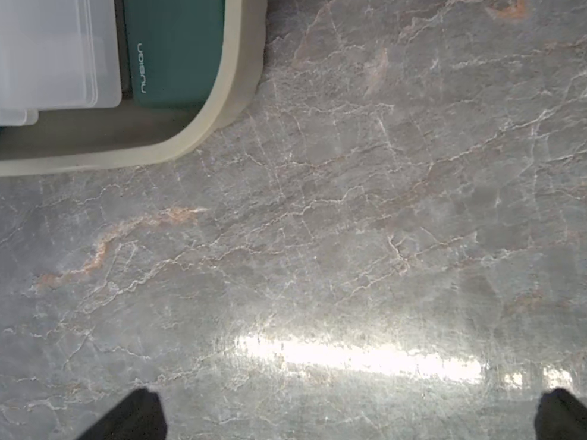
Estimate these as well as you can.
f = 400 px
spatial distance the surface at (222, 180) to the surface at (316, 74):
0.09 metres
closer one (the surface at (578, 75), the surface at (316, 74)):
the surface at (578, 75)
deeper object, the surface at (485, 262) vs the surface at (222, 180):
the surface at (222, 180)
distance camera to the surface at (263, 266):
0.27 metres
